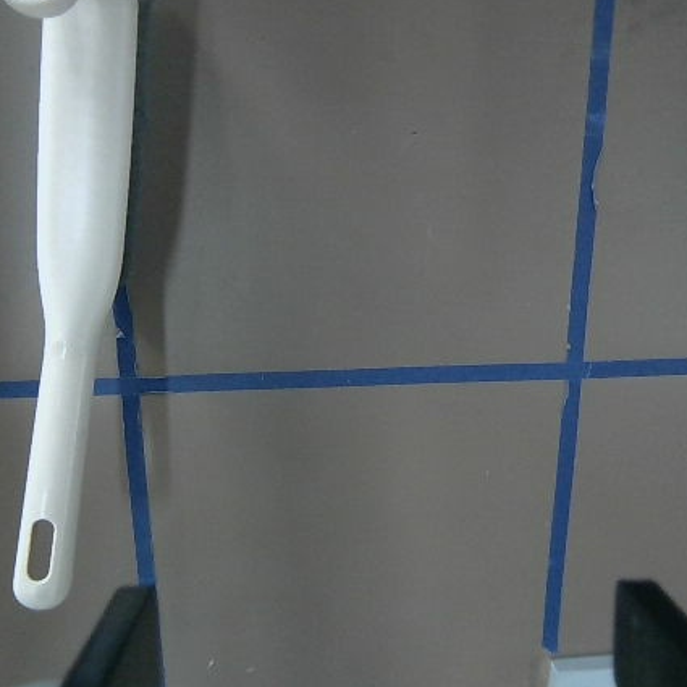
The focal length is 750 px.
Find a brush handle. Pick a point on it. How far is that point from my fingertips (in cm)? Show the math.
Where the fingertips would meet: at (383, 604), depth ≈ 16.0 cm
Brush handle: at (88, 65), depth ≈ 31.2 cm
Ahead = object depth − fingertip depth = 31.2 − 16.0 = 15.2 cm
Right of the fingertips ≈ -11.3 cm
Down from the fingertips ≈ -16.8 cm
Straight-line distance = √(ahead² + right² + down²) = √(15.2² + (-11.3)² + (-16.8)²) = 25.3 cm
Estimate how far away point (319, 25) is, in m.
0.358
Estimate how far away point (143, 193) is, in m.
0.374
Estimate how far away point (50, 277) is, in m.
0.332
